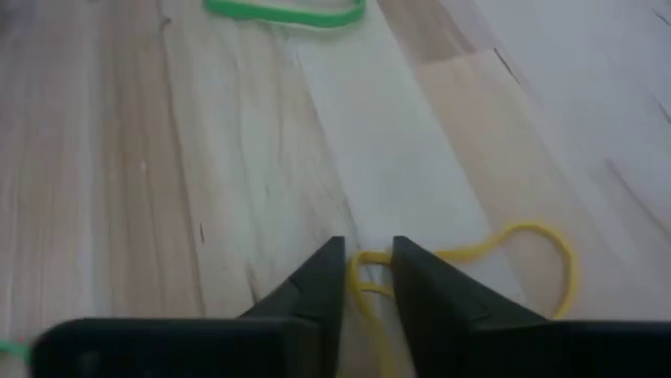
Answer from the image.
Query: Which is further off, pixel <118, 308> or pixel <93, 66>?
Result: Pixel <93, 66>.
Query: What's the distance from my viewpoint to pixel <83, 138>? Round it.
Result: 11 cm.
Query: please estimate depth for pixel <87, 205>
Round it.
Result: 10 cm.
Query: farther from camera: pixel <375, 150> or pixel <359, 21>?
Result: Pixel <359, 21>.
